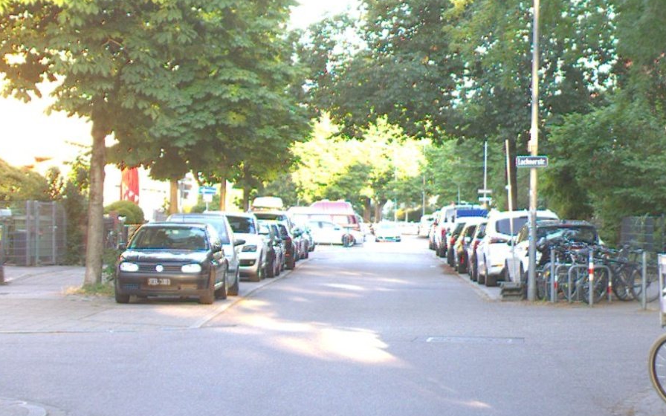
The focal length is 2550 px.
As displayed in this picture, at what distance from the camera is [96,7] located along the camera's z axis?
45.1m

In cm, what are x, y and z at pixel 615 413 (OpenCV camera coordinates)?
(233, 168, 2093)

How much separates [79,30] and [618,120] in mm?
21886

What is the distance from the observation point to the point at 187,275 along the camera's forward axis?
44.4m

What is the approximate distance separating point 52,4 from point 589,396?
26.4 metres

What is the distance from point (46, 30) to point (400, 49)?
31650mm

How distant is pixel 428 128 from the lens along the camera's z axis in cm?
7268

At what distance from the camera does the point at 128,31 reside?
151 ft

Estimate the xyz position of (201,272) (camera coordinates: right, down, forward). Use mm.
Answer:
(-2280, 1112, 44461)

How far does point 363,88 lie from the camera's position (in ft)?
244

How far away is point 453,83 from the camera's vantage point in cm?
7298

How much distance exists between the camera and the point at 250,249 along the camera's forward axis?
164 ft

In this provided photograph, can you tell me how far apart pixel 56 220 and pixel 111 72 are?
2160 centimetres

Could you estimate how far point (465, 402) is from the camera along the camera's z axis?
21598 millimetres

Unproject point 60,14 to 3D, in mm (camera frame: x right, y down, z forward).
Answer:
(-4900, -3460, 46076)

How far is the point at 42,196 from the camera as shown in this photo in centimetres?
7020

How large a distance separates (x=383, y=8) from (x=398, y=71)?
634 cm
